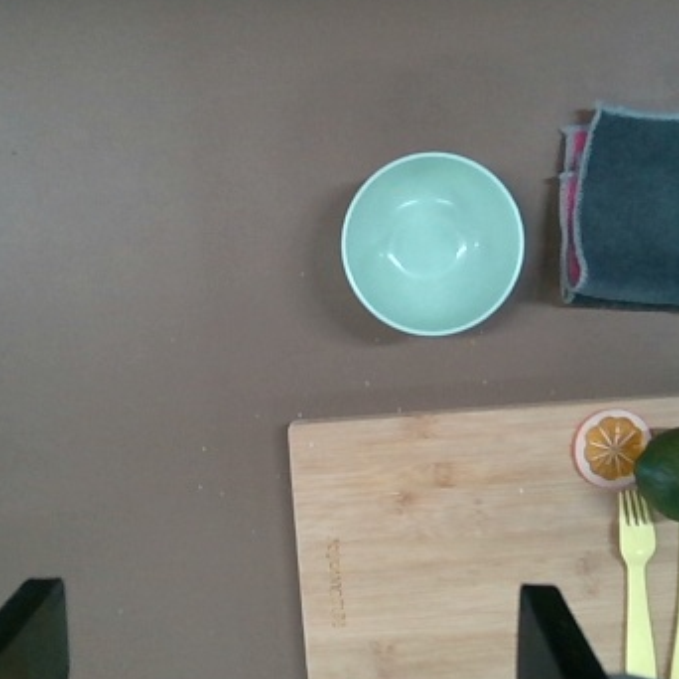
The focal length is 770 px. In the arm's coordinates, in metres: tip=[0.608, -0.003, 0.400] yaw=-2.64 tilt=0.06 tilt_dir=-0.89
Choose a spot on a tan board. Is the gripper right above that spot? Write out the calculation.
Tan board: at (431, 513)
Spot straight below the gripper: (336, 371)
Error right in the image ≈ 0.069 m
Error up in the image ≈ -0.104 m
Image right, in the arm's axes = (cos(yaw), sin(yaw)) = (cos(-2.64), sin(-2.64)) = (-0.877, -0.481)
Image up, in the arm's axes = (-sin(yaw), cos(yaw)) = (0.481, -0.877)
Move = error right · image right + error up · image up = 0.069 · (-0.877, -0.481) + (-0.104) · (0.481, -0.877) = (-0.111, 0.058) m
New position = tip + move = (0.608, -0.003) + (-0.111, 0.058) = (0.497, 0.055) m
Length of the move = √((-0.111)² + 0.058²) = 0.125 m
Lined up (within 0.02 m)? 0.125 ≥ 0.02, so no
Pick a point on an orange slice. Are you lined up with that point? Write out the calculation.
Orange slice: at (612, 437)
Spot straight below the gripper: (336, 371)
Error right in the image ≈ 0.198 m
Error up in the image ≈ -0.049 m
Image right, in the arm's axes = (cos(yaw), sin(yaw)) = (cos(-2.64), sin(-2.64)) = (-0.877, -0.481)
Image up, in the arm's axes = (-sin(yaw), cos(yaw)) = (0.481, -0.877)
Move = error right · image right + error up · image up = 0.198 · (-0.877, -0.481) + (-0.049) · (0.481, -0.877) = (-0.197, -0.052) m
New position = tip + move = (0.608, -0.003) + (-0.197, -0.052) = (0.411, -0.055) m
Length of the move = √((-0.197)² + (-0.052)²) = 0.204 m
Lined up (within 0.02 m)? 0.204 ≥ 0.02, so no
